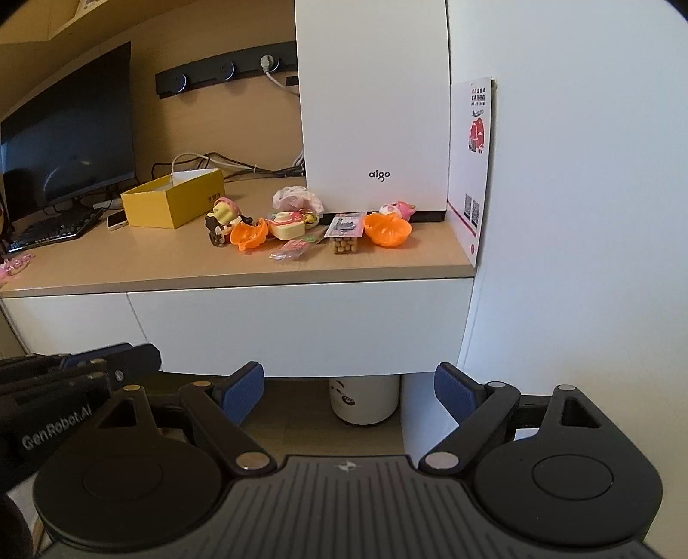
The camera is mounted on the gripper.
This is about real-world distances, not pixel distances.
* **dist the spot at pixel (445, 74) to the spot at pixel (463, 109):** 2.9 inches
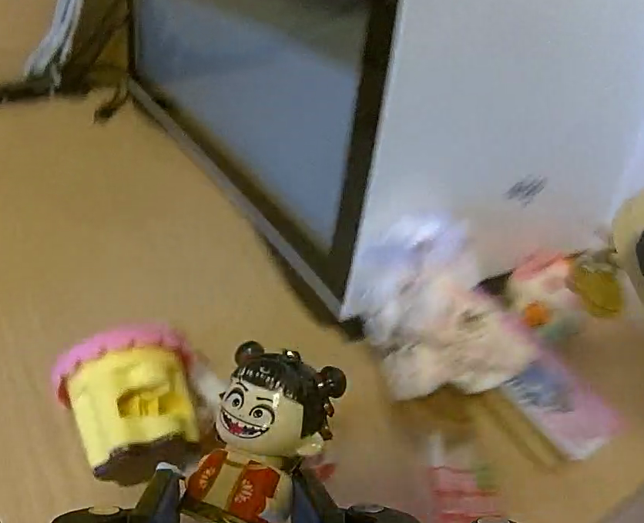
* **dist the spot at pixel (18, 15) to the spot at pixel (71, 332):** 15.0 inches
